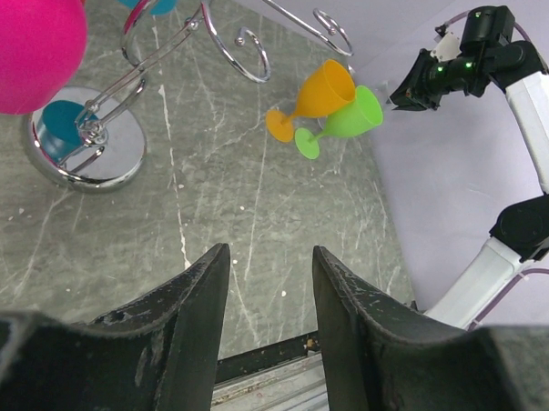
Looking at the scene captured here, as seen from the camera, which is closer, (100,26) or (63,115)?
(63,115)

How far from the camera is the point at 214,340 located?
124mm

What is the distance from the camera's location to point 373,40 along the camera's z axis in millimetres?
966

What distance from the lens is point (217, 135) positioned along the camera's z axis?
24.27 inches

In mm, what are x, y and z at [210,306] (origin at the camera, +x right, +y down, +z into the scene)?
(-20, 33, 114)

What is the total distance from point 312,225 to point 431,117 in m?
0.457

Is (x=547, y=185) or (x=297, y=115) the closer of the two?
(x=547, y=185)

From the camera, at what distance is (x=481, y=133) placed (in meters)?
0.805

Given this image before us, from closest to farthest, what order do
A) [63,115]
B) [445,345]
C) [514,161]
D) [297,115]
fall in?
1. [445,345]
2. [63,115]
3. [297,115]
4. [514,161]

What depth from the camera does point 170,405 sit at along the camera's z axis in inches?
3.05

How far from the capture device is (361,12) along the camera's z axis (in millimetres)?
867

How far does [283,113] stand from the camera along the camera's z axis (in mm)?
760

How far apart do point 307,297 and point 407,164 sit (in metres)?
0.506

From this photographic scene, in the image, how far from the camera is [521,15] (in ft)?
2.476

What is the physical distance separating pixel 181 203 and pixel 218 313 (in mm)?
415

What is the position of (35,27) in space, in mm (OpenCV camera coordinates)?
(-137, -102, 202)

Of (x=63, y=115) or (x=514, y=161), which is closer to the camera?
(x=63, y=115)

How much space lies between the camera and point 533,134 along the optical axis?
0.501 m

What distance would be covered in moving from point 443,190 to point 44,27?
2.819ft

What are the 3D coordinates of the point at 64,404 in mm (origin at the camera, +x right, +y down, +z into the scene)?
(-25, 23, 41)

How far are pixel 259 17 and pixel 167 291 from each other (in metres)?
0.856

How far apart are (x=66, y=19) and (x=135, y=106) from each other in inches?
12.88

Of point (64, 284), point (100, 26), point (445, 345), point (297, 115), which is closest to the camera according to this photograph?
point (445, 345)
